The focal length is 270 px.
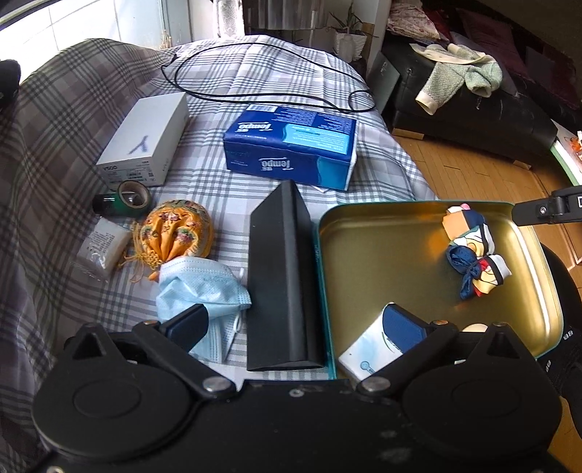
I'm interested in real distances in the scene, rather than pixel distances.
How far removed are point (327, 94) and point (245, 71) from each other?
0.626 ft

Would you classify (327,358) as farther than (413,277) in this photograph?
No

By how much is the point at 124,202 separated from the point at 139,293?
111 mm

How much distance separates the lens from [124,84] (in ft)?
1.206

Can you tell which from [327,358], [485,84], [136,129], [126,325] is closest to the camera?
[327,358]

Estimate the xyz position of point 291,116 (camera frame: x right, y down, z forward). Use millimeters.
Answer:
(-9, -161, 329)

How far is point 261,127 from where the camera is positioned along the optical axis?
0.311 m

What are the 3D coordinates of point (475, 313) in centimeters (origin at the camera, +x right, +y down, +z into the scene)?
(20.2, 8.4, 25.8)

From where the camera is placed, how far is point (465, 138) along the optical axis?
3.417ft

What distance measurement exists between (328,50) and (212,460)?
1.328m

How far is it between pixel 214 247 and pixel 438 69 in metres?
1.069

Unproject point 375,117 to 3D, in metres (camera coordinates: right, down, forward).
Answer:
(0.143, -0.230, 0.463)

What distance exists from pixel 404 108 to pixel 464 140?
1.224ft

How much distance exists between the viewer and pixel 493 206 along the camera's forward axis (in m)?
0.305

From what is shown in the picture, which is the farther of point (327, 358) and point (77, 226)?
point (77, 226)

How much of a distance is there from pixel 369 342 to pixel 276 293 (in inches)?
3.47

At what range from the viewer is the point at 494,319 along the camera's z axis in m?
0.254

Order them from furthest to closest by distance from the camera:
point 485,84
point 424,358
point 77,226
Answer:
1. point 485,84
2. point 77,226
3. point 424,358

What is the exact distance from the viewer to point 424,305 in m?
0.262

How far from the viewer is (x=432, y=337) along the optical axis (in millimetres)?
84

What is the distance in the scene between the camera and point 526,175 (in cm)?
110.3

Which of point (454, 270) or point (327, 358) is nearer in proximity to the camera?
point (327, 358)

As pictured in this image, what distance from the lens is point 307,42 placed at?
81.2 cm
